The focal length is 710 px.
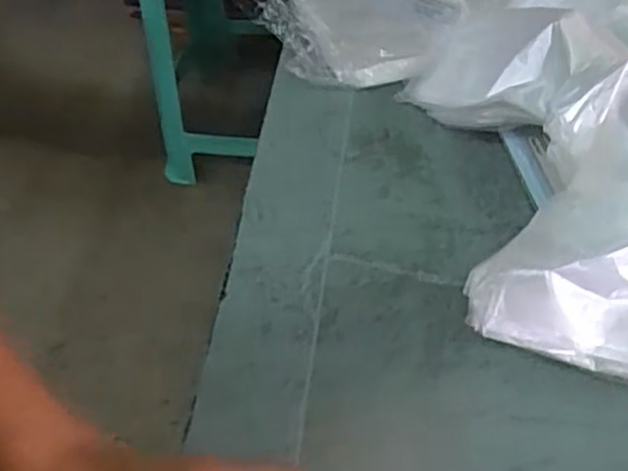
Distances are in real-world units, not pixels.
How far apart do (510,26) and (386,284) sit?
0.684 feet

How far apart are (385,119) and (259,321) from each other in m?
0.188

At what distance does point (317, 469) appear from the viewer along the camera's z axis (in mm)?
415

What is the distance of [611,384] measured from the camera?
42.5cm

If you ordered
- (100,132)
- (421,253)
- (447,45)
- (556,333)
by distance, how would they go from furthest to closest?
1. (100,132)
2. (447,45)
3. (421,253)
4. (556,333)

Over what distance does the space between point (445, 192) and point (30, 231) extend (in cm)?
143.1

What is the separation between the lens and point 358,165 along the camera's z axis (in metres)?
0.533

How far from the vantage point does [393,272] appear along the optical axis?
48.3 centimetres

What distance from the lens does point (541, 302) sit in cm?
34.6

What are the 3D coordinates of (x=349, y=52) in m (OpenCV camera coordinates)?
(0.030, -0.152, 0.573)

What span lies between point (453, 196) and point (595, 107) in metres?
0.149

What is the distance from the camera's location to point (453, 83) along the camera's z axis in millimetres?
527

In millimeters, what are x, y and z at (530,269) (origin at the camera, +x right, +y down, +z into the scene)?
(109, 16, 354)

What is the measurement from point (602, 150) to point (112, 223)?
141.6 cm

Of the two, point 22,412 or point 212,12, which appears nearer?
point 22,412

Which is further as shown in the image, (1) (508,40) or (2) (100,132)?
(2) (100,132)

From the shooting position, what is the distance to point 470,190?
0.512 m

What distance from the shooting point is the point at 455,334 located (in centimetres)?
45.4

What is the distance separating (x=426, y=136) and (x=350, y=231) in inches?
4.10

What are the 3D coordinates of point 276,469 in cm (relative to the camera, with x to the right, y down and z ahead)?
(-1.5, 10.5, 36.3)

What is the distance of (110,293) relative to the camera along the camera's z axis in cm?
154.8

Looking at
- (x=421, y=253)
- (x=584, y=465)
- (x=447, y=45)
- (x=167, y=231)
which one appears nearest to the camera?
(x=584, y=465)

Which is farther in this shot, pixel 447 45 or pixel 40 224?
pixel 40 224
